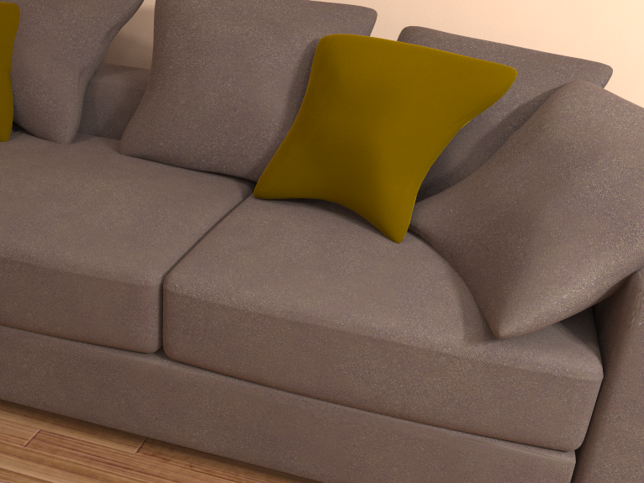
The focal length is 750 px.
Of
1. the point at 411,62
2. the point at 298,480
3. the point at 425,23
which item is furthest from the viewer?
the point at 425,23

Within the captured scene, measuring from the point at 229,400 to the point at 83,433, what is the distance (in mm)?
488

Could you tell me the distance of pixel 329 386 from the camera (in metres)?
1.76

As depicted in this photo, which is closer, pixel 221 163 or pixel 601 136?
pixel 601 136

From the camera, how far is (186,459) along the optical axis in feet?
6.52

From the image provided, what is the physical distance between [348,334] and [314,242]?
359 mm

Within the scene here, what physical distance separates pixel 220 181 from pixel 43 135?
2.38ft

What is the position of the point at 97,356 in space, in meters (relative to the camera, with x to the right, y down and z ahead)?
(-0.58, 0.30, 1.91)

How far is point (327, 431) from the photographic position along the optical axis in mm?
1819

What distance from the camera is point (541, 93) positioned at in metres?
2.12

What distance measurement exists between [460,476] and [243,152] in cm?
117

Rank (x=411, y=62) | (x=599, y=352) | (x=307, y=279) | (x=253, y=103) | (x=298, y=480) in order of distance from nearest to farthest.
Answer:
(x=599, y=352), (x=307, y=279), (x=298, y=480), (x=411, y=62), (x=253, y=103)

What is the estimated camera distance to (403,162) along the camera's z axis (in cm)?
200

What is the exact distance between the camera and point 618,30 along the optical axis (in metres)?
2.67

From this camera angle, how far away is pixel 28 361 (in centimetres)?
197

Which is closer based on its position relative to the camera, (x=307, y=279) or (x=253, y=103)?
(x=307, y=279)

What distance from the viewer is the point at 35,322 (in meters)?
1.90

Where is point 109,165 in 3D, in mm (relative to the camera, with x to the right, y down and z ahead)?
(-686, -247, 2385)

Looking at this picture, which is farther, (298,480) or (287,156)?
(287,156)

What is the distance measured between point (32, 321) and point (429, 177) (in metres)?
1.18

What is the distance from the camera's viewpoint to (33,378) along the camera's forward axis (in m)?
1.99

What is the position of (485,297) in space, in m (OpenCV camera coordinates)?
(0.37, 0.13, 1.71)

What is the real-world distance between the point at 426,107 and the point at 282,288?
64 centimetres
